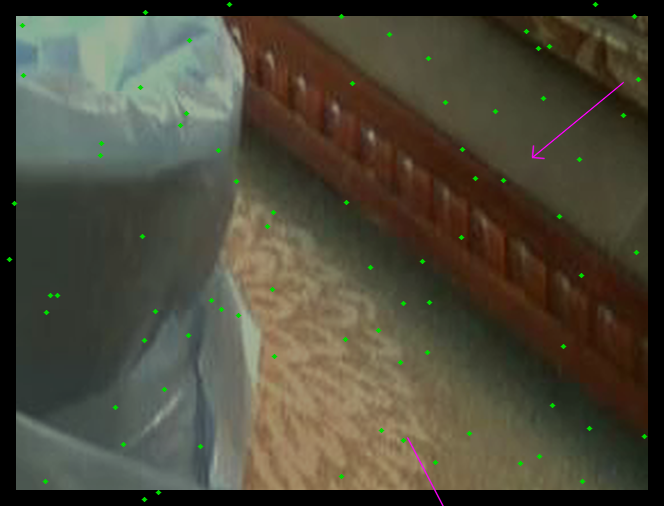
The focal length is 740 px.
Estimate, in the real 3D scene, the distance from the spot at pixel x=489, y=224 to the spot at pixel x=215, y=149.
54.2 cm
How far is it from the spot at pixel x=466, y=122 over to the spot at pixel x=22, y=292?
59.9 cm
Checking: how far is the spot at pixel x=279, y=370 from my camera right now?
64.6 cm
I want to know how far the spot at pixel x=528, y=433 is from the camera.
77.0 cm
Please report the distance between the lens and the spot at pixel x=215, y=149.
18.8 cm
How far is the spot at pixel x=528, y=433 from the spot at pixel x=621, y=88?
27.5 cm
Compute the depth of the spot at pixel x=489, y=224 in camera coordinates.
70.4 cm
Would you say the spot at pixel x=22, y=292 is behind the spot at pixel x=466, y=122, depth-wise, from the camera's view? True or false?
false
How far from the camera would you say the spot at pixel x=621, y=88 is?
61.0 cm
